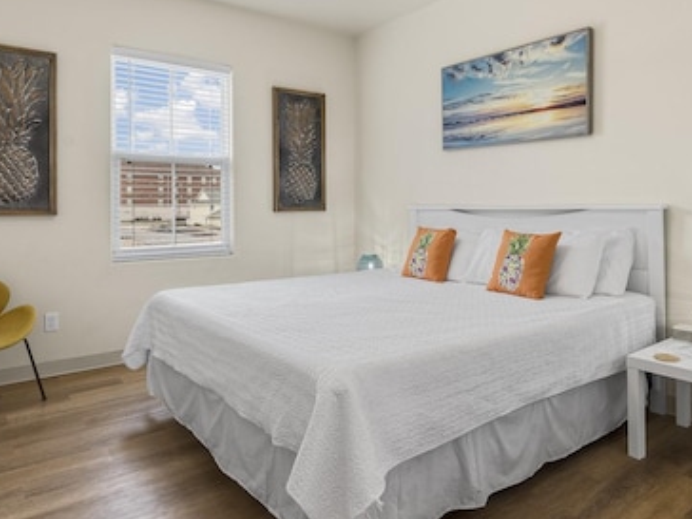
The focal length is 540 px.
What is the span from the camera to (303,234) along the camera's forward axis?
4.80 metres

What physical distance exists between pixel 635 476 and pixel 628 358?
0.48 metres

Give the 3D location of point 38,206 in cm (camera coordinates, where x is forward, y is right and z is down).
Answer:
(367, -195, -36)

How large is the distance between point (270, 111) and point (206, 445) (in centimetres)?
283

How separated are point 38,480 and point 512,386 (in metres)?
1.98

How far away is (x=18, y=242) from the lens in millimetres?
3657

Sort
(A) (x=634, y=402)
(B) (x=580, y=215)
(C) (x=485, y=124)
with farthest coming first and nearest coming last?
(C) (x=485, y=124), (B) (x=580, y=215), (A) (x=634, y=402)

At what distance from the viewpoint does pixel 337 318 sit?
242cm

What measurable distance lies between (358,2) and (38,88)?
232 centimetres

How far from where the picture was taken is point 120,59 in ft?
12.9

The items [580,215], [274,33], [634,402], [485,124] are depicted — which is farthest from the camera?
[274,33]

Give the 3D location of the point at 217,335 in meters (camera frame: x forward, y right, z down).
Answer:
(2.36, -0.52, 0.31)

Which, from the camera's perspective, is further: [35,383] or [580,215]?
[35,383]

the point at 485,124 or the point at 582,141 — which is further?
the point at 485,124

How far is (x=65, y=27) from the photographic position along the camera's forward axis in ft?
12.0

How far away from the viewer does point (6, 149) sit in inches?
139

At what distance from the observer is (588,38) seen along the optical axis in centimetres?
297

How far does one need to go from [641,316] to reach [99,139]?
142 inches

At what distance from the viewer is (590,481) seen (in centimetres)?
222

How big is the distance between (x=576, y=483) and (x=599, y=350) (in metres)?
0.58

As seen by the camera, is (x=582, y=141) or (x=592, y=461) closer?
(x=592, y=461)

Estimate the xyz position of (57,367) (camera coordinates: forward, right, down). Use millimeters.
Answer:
(3835, -1863, 688)

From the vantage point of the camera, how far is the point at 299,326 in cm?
229
